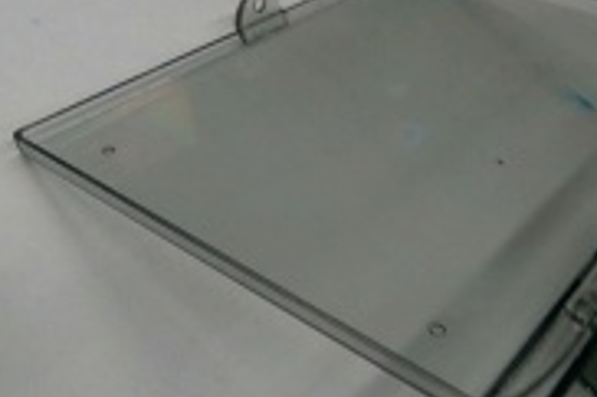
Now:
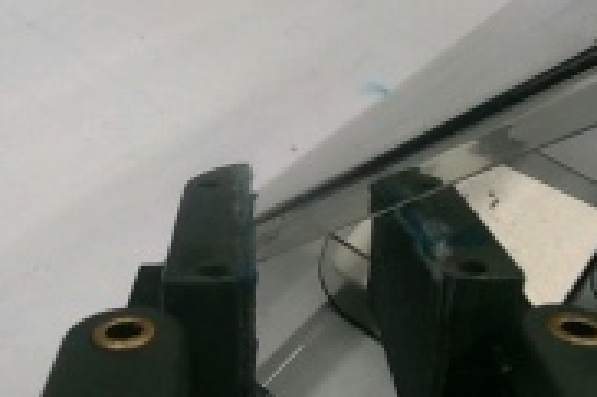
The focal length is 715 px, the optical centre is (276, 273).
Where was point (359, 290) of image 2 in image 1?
[593, 355]
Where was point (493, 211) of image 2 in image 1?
out of view
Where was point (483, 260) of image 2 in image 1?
on the gripper
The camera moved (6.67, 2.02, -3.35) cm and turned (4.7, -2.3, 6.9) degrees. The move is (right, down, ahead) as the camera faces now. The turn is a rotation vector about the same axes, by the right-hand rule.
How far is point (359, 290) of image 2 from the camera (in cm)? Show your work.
Match in image 1: (593, 355)
Lens distortion: small
With the camera's turn undone = (593, 355) rotated by (-4.7, 2.3, -6.9) degrees = (643, 375)
Parallax in x = 643 − 359 = 284 px
Pixels from centre = 643 − 276 = 367 px
Depth = (focal length × move right − pixels from centre × move ahead) / parallax = (715 × 6.67 − 367 × (-3.35)) / 284 = (4769.05 − (-1229.45)) / 284 = 5998.5 / 284 = 21.1 cm
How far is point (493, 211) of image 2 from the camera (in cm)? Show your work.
Match in image 1: out of view, so can't triangulate
Estimated depth ≈ 19.9 cm
